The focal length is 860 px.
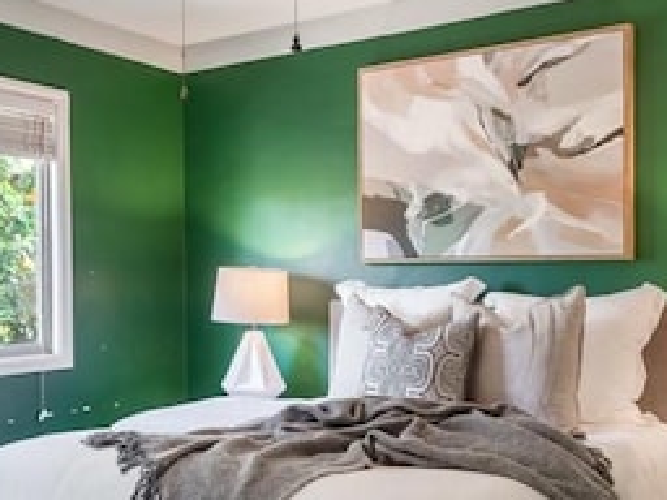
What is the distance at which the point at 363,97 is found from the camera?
4164 millimetres

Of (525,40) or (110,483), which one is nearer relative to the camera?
(110,483)

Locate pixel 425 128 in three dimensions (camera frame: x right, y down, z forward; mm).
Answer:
(410, -535, 3979)

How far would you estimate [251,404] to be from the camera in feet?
10.5

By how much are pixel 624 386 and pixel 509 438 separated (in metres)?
1.16

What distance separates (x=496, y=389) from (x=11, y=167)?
95.1 inches

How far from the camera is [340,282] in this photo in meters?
4.21

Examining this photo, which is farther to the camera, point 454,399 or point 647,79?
point 647,79

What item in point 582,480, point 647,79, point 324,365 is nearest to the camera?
point 582,480

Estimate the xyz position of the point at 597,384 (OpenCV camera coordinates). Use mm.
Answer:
(958, 496, 3162)

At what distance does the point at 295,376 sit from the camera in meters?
4.30

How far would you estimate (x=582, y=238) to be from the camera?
359cm

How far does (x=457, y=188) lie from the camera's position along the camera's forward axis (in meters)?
3.90

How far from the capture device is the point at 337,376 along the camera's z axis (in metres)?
3.47

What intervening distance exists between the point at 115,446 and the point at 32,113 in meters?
2.23

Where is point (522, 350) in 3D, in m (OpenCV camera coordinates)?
(0.65, 0.35, 3.00)

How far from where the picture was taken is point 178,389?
4655 mm

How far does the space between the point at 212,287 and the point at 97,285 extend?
67 centimetres

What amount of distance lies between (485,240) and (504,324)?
2.47 ft

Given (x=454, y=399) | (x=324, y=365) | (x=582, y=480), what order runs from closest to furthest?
(x=582, y=480)
(x=454, y=399)
(x=324, y=365)

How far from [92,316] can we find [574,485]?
9.22ft

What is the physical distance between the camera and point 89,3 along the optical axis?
13.2 ft
